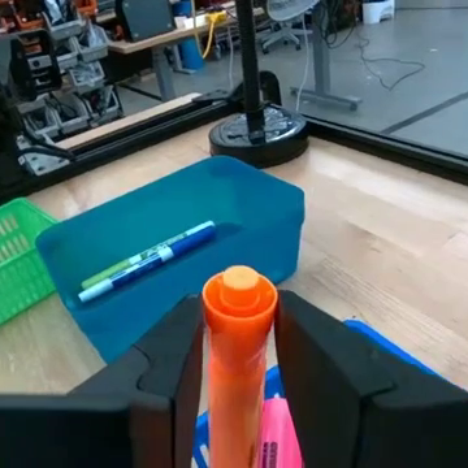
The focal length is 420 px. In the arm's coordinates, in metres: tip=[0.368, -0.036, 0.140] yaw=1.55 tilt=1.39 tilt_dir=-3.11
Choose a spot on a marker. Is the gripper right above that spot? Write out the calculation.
Marker: at (239, 341)
Where the gripper would land: (234, 306)
Offset right in the picture ≈ 0.000 m
Offset up in the picture ≈ -0.007 m
Picture right, in the arm's axes = (cos(yaw), sin(yaw)) = (cos(1.55), sin(1.55)) = (0.021, 1.000)
Picture up, in the arm's axes = (-sin(yaw), cos(yaw)) = (-1.000, 0.021)
Move = offset right × picture right + offset up × picture up = 0.000 × (0.021, 1.000) + (-0.007) × (-1.000, 0.021) = (0.007, 0.000) m
Goal = tip + move = (0.368, -0.036) + (0.007, 0.000) = (0.375, -0.036) m
Distance to move = √(0.007² + 0.000²) = 0.007 m
Lined up (within 0.02 m)? 0.007 < 0.02, so yes
